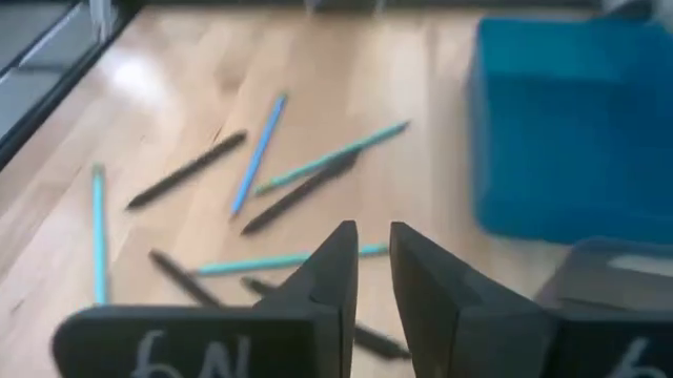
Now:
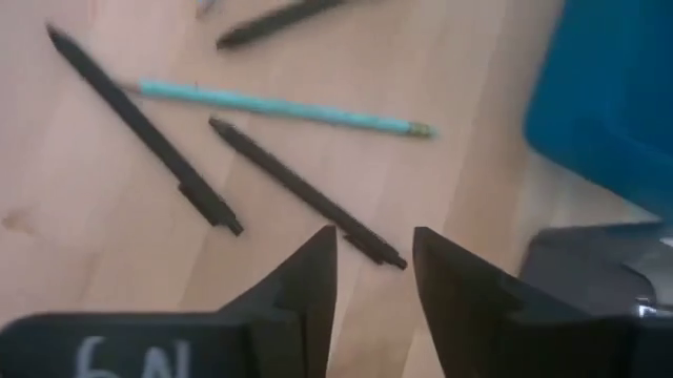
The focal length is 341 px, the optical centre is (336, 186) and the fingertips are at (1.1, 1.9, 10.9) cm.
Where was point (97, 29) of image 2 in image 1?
[177, 245]
